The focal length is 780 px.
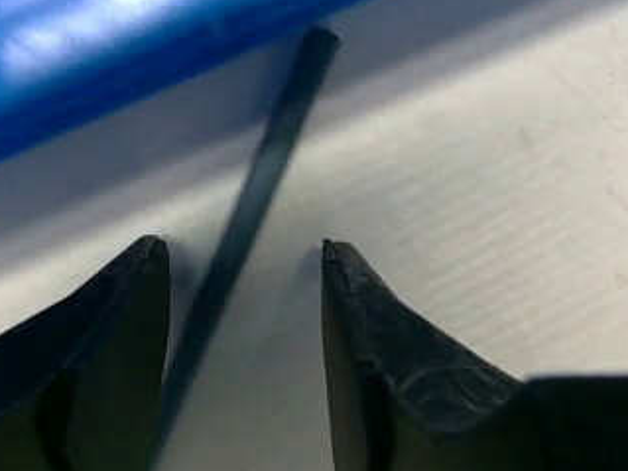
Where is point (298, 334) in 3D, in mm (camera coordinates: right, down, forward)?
(-3, 19, 156)

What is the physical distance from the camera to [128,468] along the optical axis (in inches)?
4.40

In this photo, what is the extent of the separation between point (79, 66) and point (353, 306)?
51 mm

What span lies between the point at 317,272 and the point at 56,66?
0.298 ft

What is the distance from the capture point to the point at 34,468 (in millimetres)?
70

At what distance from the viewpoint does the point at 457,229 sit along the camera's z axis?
0.514ft

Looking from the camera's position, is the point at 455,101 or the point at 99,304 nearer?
the point at 99,304

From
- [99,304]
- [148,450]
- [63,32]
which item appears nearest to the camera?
[63,32]

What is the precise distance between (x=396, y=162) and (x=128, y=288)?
0.209ft

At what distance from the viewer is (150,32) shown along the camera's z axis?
0.072 meters

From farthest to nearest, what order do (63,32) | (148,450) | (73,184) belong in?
(73,184) > (148,450) > (63,32)

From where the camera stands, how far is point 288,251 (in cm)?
15.4

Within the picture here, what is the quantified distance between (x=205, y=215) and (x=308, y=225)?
0.066ft

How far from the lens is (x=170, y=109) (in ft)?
0.484

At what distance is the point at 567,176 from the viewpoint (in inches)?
6.21

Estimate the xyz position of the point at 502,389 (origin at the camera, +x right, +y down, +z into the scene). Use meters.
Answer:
(0.019, 0.016, 0.081)

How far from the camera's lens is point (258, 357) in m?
0.156

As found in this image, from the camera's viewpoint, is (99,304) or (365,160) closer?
(99,304)

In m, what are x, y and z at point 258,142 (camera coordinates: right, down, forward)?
(-0.011, -0.018, 0.150)

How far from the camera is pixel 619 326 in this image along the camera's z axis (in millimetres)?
163

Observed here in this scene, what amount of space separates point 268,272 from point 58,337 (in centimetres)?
6.4

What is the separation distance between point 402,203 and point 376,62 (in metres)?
0.028

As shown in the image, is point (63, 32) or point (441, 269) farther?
point (441, 269)
